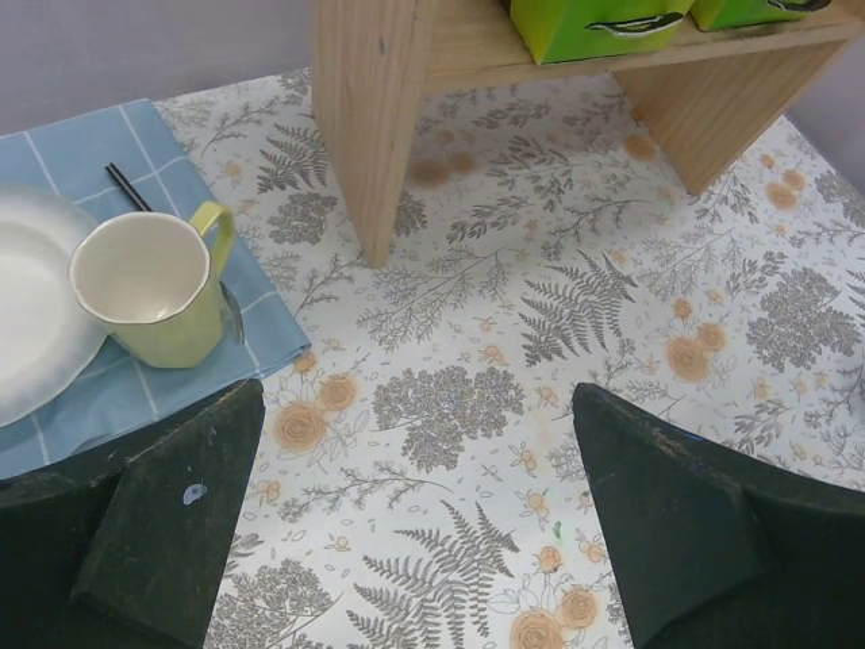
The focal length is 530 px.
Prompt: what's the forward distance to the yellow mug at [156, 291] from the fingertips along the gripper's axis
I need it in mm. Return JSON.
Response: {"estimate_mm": 170}

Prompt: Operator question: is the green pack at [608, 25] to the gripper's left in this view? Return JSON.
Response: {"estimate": false}

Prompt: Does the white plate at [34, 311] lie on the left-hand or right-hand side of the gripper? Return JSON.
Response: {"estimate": "left"}

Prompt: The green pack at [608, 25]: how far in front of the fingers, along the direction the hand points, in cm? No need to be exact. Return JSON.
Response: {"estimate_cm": 24}

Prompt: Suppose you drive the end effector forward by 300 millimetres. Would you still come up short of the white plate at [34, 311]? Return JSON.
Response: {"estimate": false}

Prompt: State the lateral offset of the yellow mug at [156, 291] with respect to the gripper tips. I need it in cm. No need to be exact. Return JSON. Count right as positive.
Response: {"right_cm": -18}

